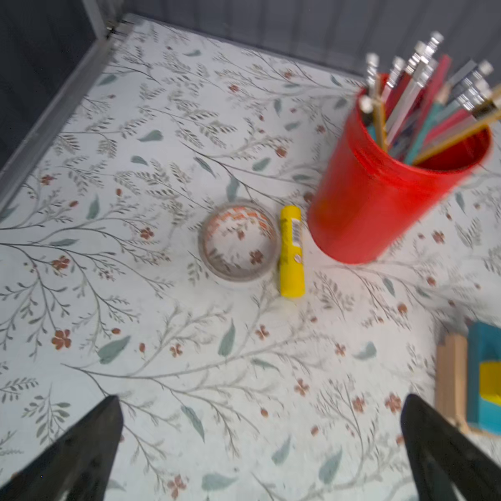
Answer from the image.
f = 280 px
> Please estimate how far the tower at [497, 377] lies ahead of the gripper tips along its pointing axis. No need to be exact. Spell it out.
ten centimetres
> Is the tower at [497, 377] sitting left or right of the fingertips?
right
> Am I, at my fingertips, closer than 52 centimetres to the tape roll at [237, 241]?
yes
